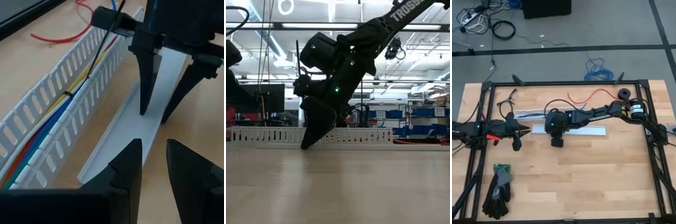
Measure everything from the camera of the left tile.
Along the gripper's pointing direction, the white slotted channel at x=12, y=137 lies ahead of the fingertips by 2.7in.
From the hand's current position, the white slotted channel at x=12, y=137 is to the left.
